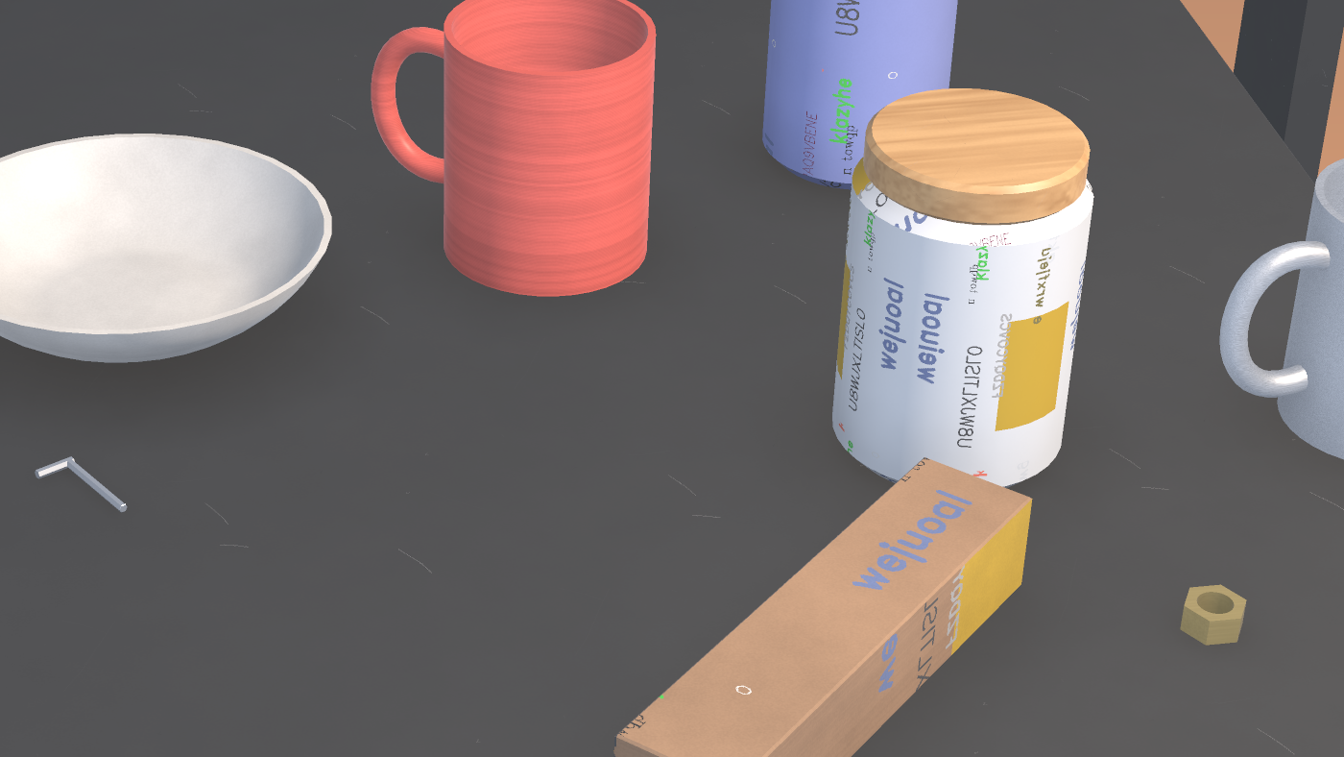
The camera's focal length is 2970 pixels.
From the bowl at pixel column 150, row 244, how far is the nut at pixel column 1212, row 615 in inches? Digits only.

17.8

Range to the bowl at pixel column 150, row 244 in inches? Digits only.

46.6

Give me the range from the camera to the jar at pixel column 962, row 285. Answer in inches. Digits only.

39.8

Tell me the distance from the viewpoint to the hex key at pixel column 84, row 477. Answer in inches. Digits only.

41.1

